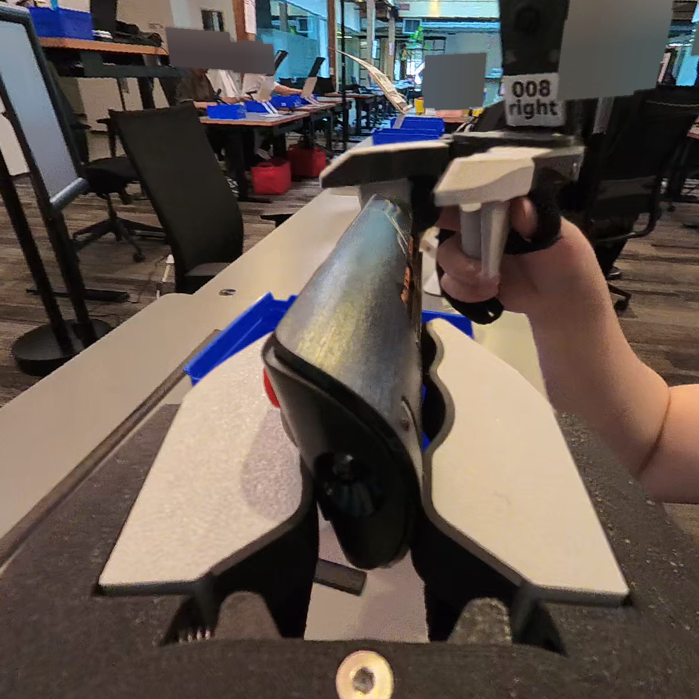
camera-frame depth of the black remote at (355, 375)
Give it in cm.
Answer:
roughly 6.7 centimeters
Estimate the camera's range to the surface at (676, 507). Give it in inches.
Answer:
roughly 52.8 inches
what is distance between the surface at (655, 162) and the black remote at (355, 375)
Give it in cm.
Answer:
roughly 245.1 centimeters
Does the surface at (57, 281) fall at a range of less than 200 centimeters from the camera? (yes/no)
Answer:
no
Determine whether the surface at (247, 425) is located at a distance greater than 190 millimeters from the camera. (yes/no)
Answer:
no
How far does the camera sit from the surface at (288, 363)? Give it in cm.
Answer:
roughly 6.6 centimeters
